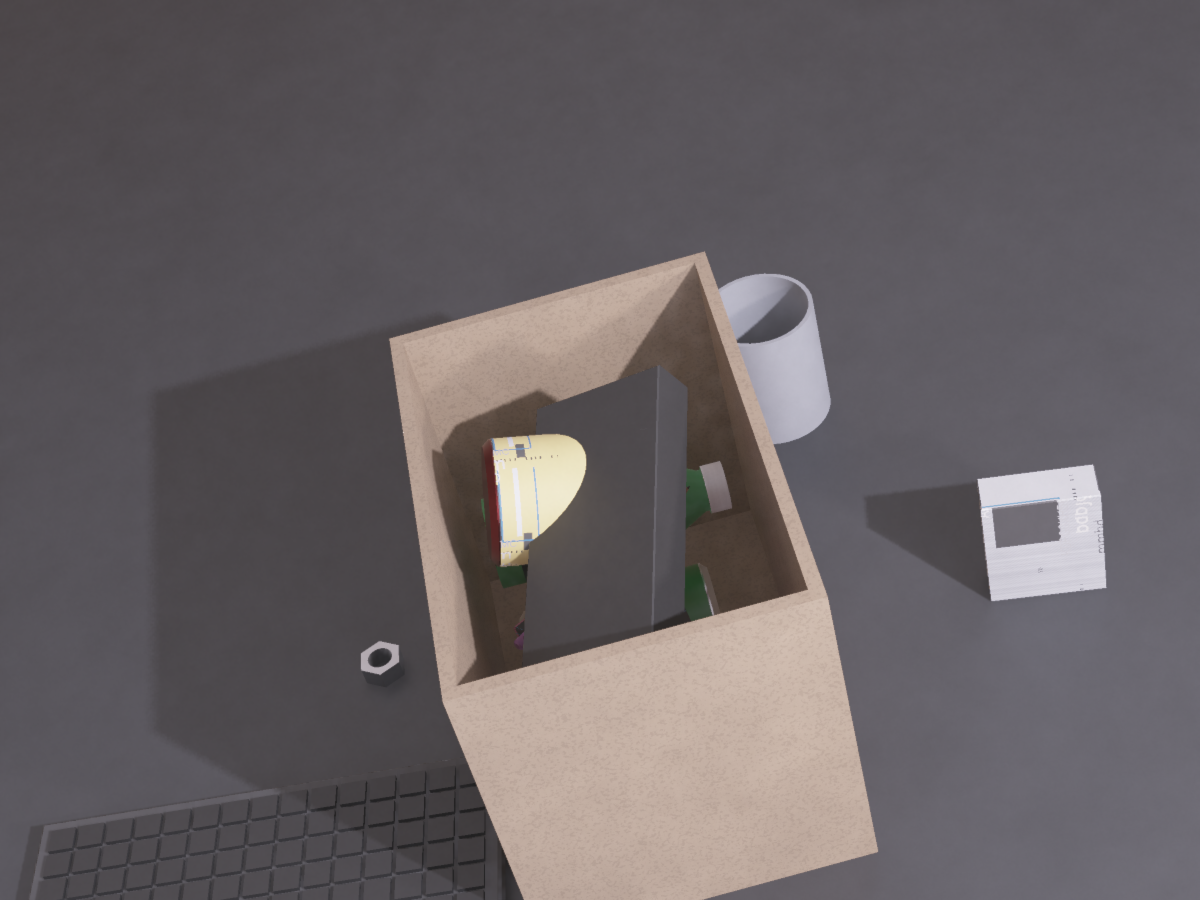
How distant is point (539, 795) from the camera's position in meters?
1.076

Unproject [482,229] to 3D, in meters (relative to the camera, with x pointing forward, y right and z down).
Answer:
(1.679, -0.098, -0.183)

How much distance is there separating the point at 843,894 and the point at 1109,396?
0.431 meters

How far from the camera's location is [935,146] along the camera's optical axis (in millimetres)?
1631

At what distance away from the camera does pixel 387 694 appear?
1327 millimetres

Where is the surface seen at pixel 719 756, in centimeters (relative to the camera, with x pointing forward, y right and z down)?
(108.0, 6.4, 16.4)

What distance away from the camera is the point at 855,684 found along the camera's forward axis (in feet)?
4.104

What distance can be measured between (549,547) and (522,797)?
14.2 centimetres

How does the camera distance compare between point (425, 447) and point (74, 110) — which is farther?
point (74, 110)

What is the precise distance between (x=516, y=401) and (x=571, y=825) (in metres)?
0.298

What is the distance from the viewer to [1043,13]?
1735mm

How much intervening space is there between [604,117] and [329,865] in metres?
0.786

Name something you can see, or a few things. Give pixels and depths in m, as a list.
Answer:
- mug (784, 359): 1.370 m
- box (613, 521): 1.109 m

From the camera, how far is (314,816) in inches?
48.95

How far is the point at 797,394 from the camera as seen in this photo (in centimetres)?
139.5

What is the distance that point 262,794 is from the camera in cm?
126.9

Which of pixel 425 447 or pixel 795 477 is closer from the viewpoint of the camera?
pixel 425 447

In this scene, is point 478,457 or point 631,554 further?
point 478,457
